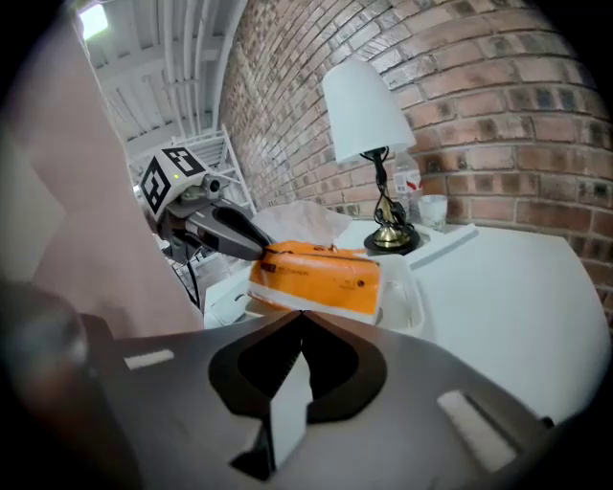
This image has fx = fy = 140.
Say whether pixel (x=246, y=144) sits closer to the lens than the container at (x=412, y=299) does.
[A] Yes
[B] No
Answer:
B
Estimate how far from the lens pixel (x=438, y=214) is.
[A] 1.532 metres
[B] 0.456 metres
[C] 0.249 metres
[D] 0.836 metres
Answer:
C
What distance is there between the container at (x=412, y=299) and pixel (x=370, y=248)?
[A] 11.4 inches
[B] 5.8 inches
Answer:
B
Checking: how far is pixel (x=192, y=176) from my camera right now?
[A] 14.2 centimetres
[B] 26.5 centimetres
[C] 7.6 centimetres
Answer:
A
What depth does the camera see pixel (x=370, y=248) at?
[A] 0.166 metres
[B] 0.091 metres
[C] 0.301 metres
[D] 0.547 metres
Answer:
C
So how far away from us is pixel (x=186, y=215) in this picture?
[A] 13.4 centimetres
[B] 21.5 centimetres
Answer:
A
